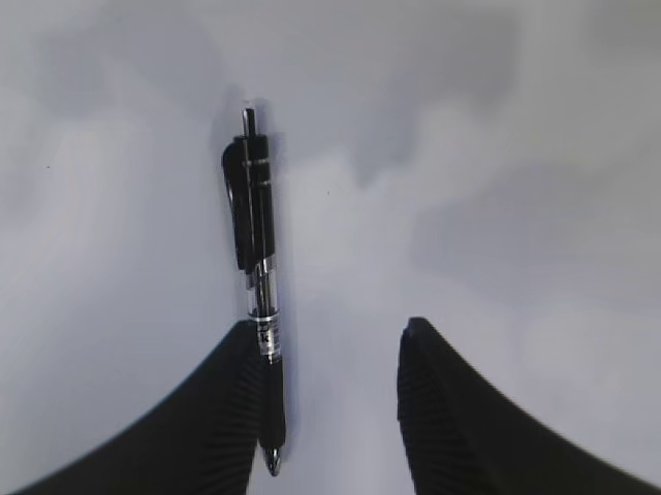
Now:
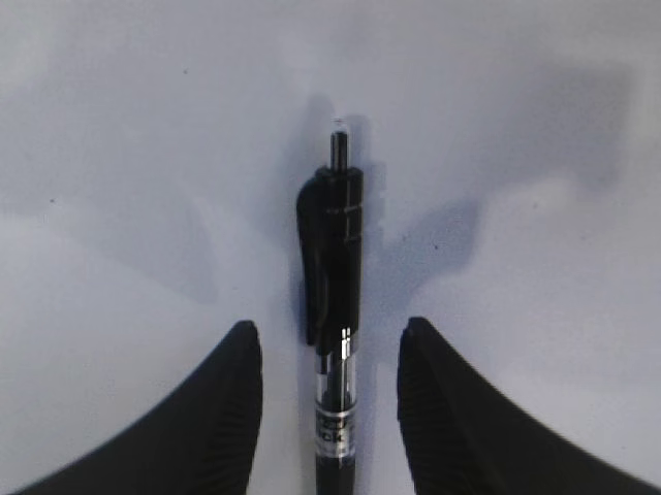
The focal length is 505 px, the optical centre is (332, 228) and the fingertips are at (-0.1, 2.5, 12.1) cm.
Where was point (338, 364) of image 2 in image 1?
[261, 278]
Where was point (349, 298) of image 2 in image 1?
[264, 226]
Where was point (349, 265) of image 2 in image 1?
[262, 201]
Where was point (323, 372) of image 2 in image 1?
[251, 287]
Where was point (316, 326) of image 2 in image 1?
[243, 253]
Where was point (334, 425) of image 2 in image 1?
[261, 328]
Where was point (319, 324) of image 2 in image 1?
[246, 251]
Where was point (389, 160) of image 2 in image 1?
[289, 129]
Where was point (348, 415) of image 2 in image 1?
[272, 320]
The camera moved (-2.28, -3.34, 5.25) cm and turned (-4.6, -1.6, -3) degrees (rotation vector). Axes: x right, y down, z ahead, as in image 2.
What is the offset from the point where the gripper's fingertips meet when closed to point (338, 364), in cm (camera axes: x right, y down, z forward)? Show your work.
In image 1: (261, 278)
Lens distortion: small
Corrected for the turn = (261, 278) rotated by (4.6, 1.6, 3) degrees = (274, 234)
Disparity in y = 234 - 364 = -130 px
Pixels from centre = 234 - 228 = 6 px
Depth = (focal length * move down - pixels from centre * move ahead) / disparity = (505 * (-3.34) - 6 * 5.25) / (-130) = (-1686.7 - 31.5) / (-130) = -1718.2 / (-130) = 13.2 cm
Right of the camera = (x - centre x) * depth / focal length = (338 - 332) * 13.2 / 505 = 0.2 cm
Down from the camera = (y - centre y) * depth / focal length = (364 - 228) * 13.2 / 505 = 3.6 cm
From the fingertips = (right, down, depth) - fingertips = (0.2, 3.6, 13.2) - (-0.1, 2.5, 12.1) = (0.3, 1.1, 1.1) cm
Would closing now pinch that exact spot? maybe
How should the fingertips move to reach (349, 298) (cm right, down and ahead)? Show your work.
In image 1: (264, 226)
Lens distortion: small
Corrected for the turn = (264, 226) rotated by (4.6, 1.6, 3) degrees = (279, 182)
Disparity in y = 182 - 298 = -116 px
Pixels from centre = 182 - 228 = -46 px
Depth = (focal length * move down - pixels from centre * move ahead) / disparity = (505 * (-3.34) - (-46) * 5.25) / (-116) = (-1686.7 - (-241.5)) / (-116) = -1445.2 / (-116) = 12.5 cm
Right of the camera = (x - centre x) * depth / focal length = (349 - 332) * 12.5 / 505 = 0.4 cm
Down from the camera = (y - centre y) * depth / focal length = (298 - 228) * 12.5 / 505 = 1.7 cm
From the fingertips = (right, down, depth) - fingertips = (0.4, 1.7, 12.5) - (-0.1, 2.5, 12.1) = (0.5, -0.8, 0.4) cm
Would closing now pinch that exact spot? maybe
